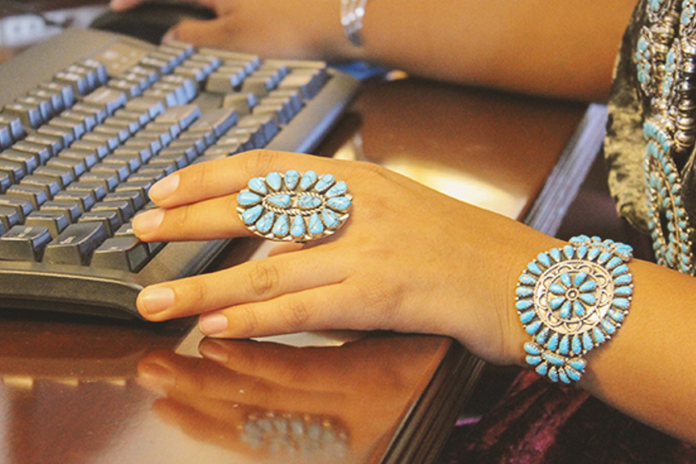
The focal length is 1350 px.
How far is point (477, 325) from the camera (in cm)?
56.8
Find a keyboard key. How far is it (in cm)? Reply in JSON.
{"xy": [75, 244], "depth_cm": 54.9}
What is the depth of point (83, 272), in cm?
54.8
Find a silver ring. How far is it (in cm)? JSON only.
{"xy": [294, 206], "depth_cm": 57.0}
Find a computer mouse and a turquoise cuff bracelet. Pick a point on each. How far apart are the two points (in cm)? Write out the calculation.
Computer mouse: pixel (152, 18), depth ~ 89.3 cm
Turquoise cuff bracelet: pixel (573, 303), depth ~ 56.9 cm
Offset in the image plane ~ 26.6 cm
Depth offset = 89.3 - 56.9 = 32.4 cm
Total distance = sqrt(offset in the image plane**2 + depth offset**2) = sqrt(26.6**2 + 32.4**2) = 41.9 cm
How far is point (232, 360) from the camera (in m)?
0.540
